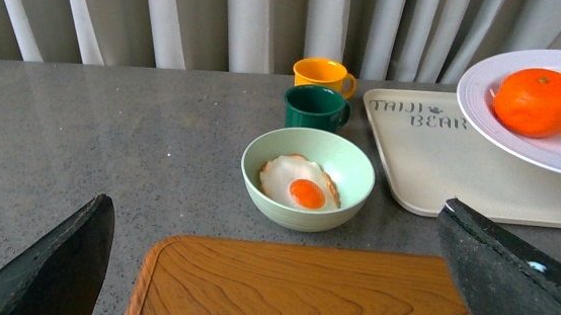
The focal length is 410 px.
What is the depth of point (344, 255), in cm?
36.2
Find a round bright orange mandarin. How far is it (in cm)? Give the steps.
Pixel: (528, 97)
Edge pixels: (527, 69), (527, 136)
Size in pixels = 136 − 69 = 67 px
Physical size ≈ 7.2 cm
Distance from the camera = focal length × physical size ÷ size in pixels = 410 × 7.2 ÷ 67 = 44.1 cm
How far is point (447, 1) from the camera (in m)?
0.606
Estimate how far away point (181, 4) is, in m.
0.633
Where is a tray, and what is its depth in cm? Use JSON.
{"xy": [437, 159], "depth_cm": 50.3}
